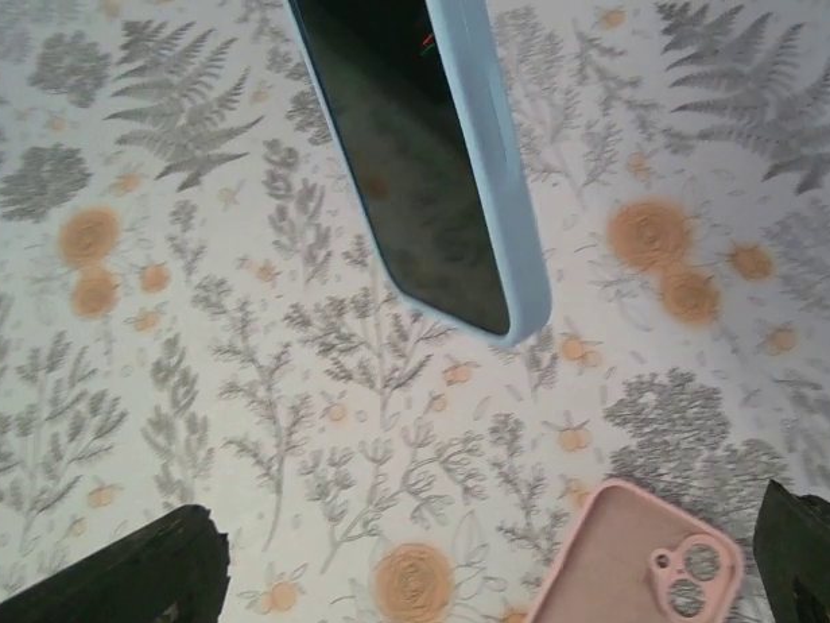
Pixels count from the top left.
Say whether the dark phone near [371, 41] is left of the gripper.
Yes.
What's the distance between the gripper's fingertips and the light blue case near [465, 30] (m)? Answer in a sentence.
The distance from the fingertips to the light blue case near [465, 30] is 0.088 m.
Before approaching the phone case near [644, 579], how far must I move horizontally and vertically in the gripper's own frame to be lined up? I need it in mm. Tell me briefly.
Go 67 mm right and 149 mm down.
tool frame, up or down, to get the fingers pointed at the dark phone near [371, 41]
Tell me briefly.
The gripper should go up.
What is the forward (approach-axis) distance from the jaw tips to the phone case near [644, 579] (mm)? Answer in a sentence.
The forward offset of the phone case near [644, 579] from the gripper's fingertips along the approach axis is 123 mm.
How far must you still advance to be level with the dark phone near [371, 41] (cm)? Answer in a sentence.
The dark phone near [371, 41] lies ahead of the gripper tips, along the gripper axis, by 6.3 cm.
